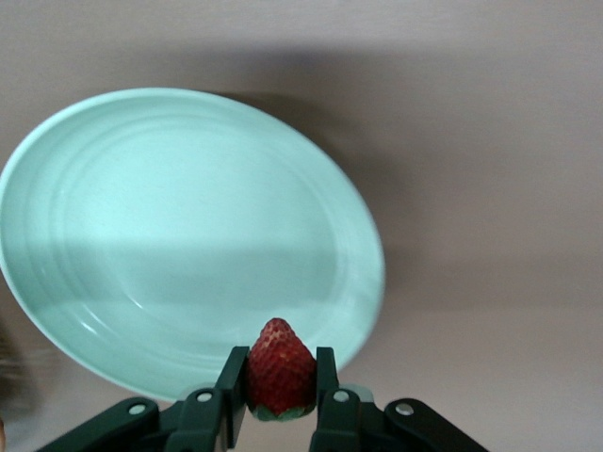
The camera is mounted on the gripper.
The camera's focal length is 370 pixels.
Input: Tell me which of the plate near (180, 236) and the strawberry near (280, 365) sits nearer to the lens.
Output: The strawberry
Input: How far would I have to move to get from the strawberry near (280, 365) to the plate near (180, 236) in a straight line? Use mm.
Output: 103 millimetres
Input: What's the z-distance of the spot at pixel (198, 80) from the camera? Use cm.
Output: 17.0 centimetres
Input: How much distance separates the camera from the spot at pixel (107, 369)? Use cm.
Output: 23.3 centimetres
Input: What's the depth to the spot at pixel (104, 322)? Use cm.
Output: 23.0 centimetres
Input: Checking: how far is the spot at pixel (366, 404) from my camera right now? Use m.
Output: 0.122 metres
